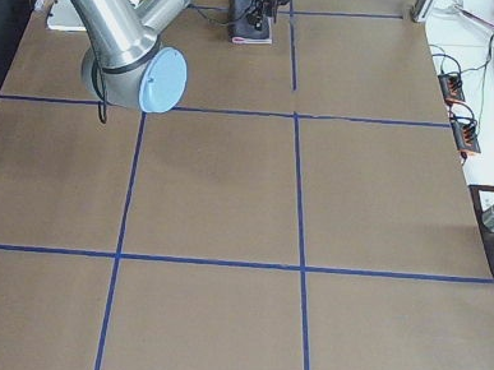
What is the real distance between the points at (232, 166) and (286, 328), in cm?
38.2
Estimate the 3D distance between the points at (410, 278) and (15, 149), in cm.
96.0
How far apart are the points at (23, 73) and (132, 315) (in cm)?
73.4
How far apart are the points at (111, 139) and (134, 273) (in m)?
0.35
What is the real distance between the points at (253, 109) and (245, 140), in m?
0.10
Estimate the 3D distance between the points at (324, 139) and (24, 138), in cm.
75.9
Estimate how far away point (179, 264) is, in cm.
101.1
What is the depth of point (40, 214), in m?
1.07
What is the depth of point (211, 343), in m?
0.92
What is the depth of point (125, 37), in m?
0.77
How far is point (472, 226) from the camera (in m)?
1.06
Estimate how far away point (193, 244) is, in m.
1.03
